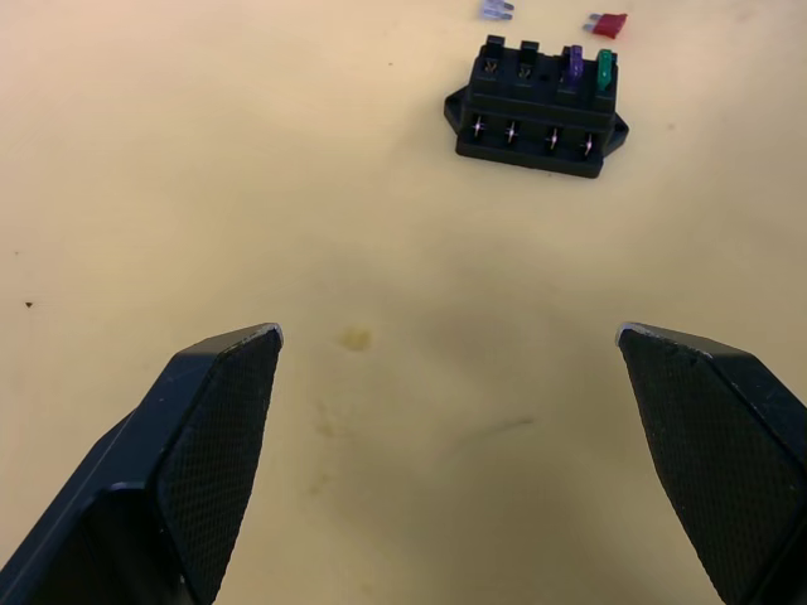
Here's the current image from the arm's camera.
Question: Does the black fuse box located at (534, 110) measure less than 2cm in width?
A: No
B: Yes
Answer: A: No

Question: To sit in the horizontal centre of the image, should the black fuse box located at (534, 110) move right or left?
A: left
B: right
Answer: A: left

